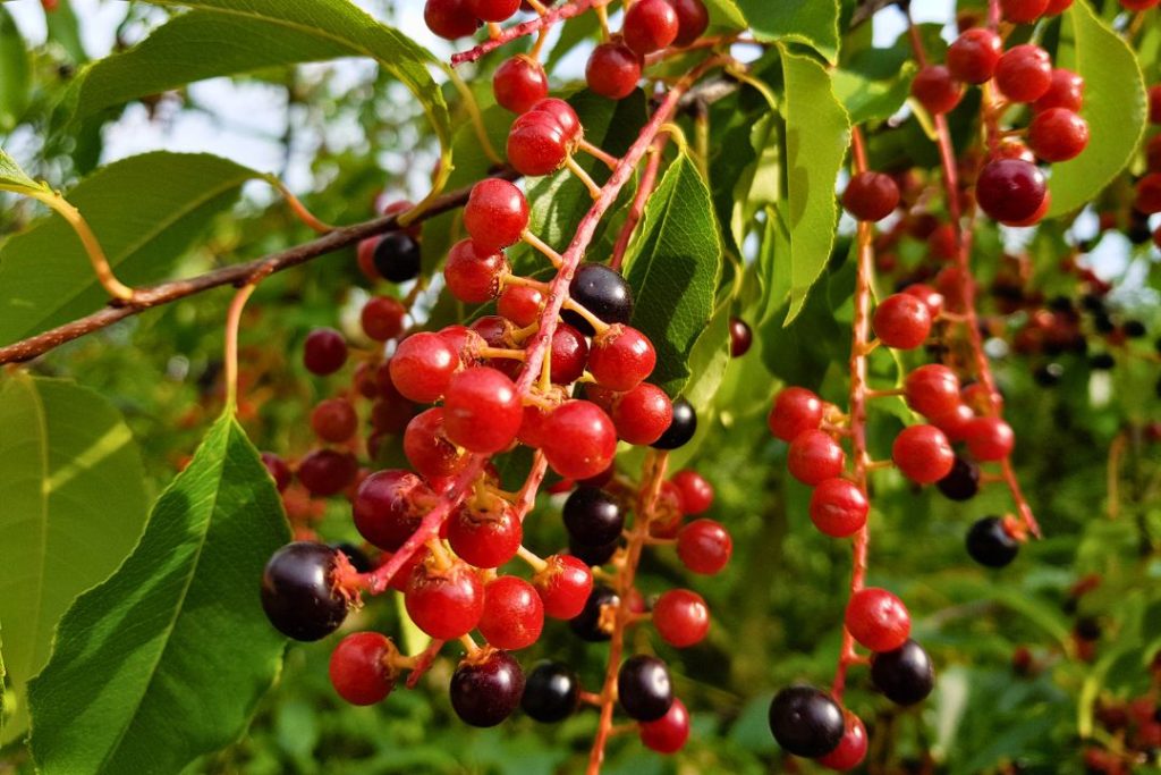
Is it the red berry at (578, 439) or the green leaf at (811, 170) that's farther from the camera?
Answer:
the green leaf
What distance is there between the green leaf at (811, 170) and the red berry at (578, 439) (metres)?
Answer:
~0.061 metres
